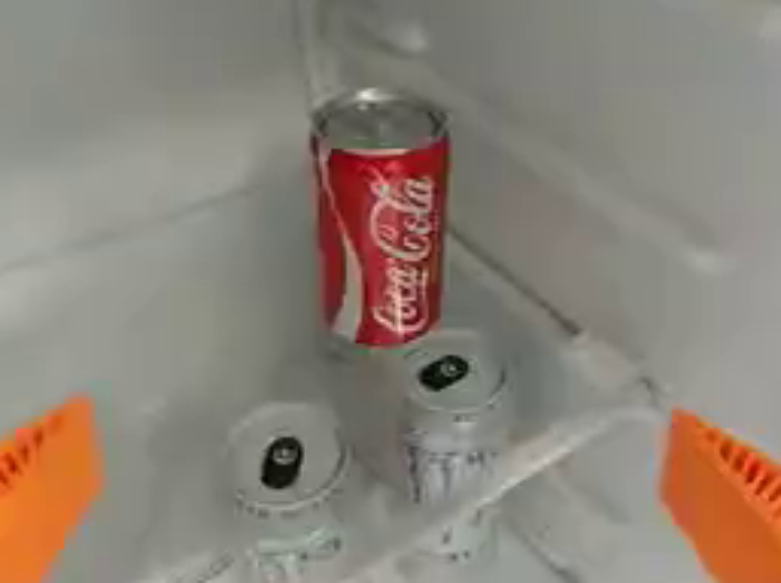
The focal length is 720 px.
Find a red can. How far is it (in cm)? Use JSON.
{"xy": [378, 141], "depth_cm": 27.7}
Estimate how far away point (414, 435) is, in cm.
34.0
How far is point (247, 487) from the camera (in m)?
0.297
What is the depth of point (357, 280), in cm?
30.9
